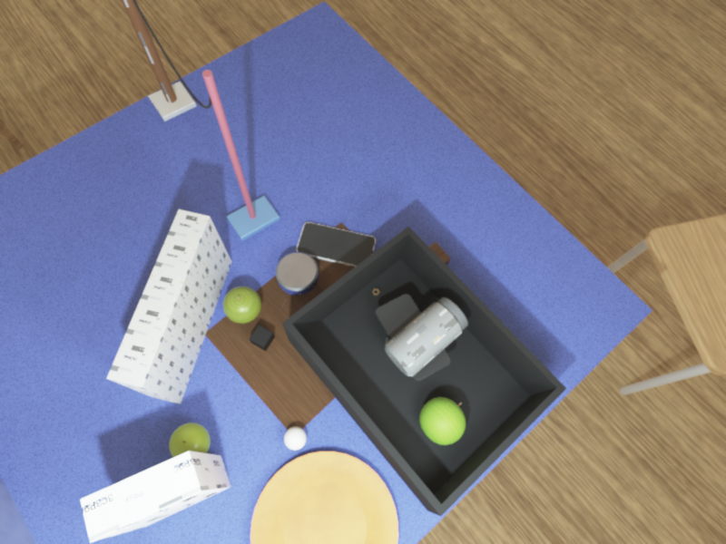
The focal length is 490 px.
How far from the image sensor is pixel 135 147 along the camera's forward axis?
111.9 cm

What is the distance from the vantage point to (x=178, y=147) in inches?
44.28

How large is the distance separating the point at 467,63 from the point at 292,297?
5.673 ft

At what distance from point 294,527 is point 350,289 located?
16.86 inches

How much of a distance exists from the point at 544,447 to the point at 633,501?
31.8 centimetres

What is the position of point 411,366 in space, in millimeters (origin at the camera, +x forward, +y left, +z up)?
(846, -83, -163)

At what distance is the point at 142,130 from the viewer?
1.14 metres

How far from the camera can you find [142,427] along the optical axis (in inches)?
35.23

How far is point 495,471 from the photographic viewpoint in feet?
5.25

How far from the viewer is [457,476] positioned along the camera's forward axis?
0.85 metres

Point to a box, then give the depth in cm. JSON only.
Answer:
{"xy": [173, 310], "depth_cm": 78.3}

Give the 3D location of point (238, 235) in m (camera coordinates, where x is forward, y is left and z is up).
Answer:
(1.045, 0.264, 0.078)

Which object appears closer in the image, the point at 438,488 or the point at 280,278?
the point at 438,488

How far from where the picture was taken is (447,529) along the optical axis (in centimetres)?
153.1

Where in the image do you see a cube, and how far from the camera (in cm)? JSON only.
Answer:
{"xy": [261, 337], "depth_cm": 93.4}

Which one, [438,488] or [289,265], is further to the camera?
[289,265]

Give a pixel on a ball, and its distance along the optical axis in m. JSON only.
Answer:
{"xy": [295, 438], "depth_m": 0.863}

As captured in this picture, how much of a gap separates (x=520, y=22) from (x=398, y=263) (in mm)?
1912

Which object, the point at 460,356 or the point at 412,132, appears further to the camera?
the point at 412,132

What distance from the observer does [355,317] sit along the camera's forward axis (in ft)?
3.25
